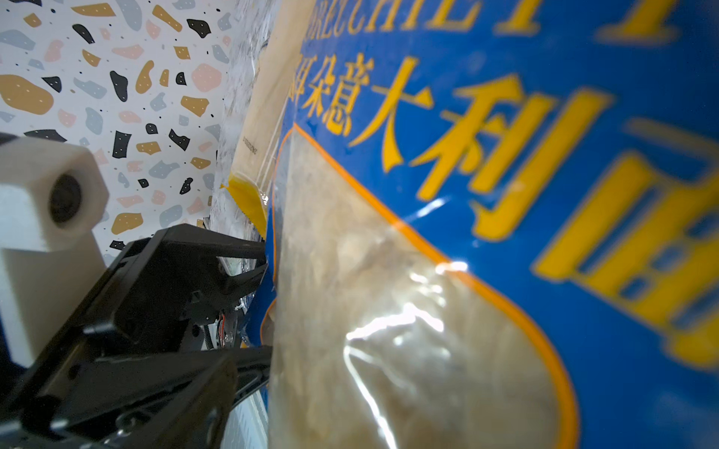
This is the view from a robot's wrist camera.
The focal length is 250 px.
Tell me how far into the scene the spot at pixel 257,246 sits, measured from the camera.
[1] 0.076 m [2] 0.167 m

2

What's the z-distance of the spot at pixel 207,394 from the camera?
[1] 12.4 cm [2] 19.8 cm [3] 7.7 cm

3

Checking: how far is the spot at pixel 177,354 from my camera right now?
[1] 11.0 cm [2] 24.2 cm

1

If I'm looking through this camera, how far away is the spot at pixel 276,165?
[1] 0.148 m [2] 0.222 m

1

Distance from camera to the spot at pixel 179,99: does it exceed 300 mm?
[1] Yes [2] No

1

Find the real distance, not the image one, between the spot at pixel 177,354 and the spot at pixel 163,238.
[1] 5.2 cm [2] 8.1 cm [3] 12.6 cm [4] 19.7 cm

2

